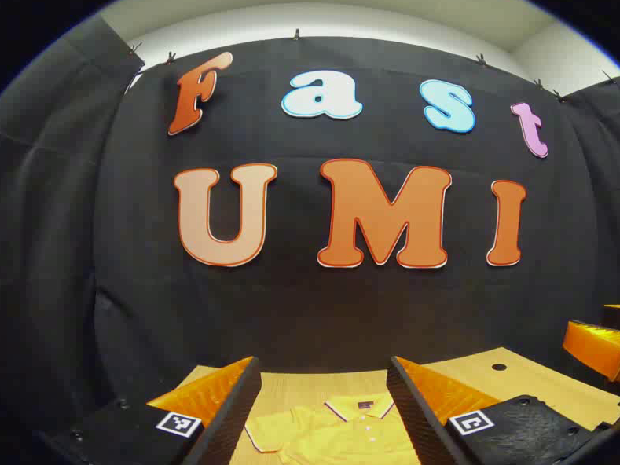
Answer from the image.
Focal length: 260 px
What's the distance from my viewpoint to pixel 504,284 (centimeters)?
Pixel 504,284 sits about 64.7 cm away.
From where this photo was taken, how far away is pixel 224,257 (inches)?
It's 26.3 in away.
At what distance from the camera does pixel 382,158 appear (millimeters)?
674 mm from the camera.
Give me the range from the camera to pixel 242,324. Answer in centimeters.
66.7 cm from the camera.
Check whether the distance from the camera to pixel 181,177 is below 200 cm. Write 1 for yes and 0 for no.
1
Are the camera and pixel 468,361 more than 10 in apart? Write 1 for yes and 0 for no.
1
